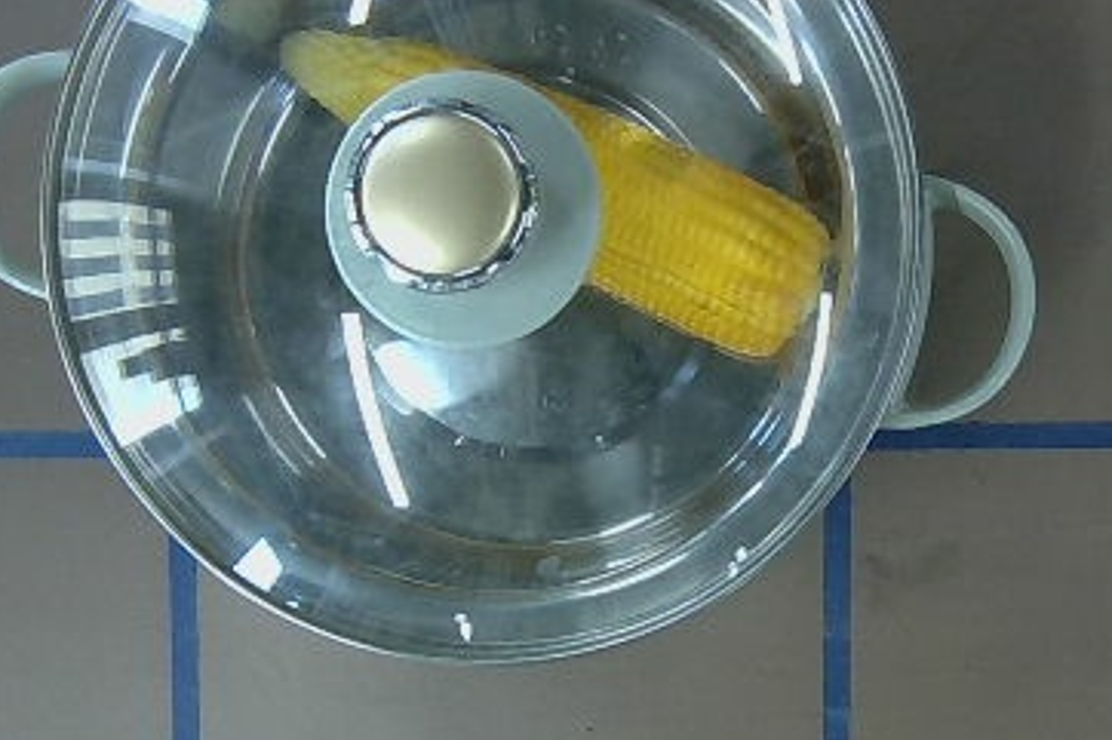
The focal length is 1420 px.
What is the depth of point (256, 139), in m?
0.431
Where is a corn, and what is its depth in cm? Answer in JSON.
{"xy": [708, 253], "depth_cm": 42.4}
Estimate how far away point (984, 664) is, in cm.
52.8
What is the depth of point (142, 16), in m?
0.387
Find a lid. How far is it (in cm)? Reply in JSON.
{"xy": [483, 225], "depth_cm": 32.8}
